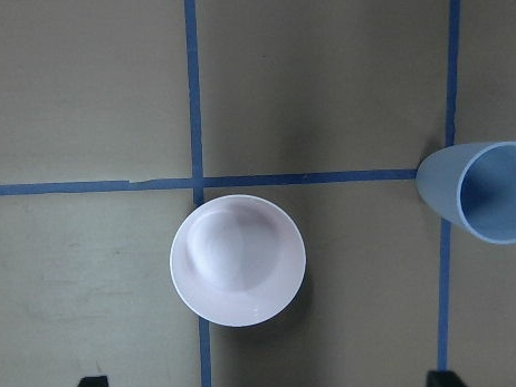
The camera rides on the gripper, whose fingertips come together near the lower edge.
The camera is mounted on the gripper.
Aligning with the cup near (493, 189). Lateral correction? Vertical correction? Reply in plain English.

Adjust 0.225 metres to the right and 0.032 metres up.

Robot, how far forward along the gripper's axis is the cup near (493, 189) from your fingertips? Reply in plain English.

0.310 metres more.

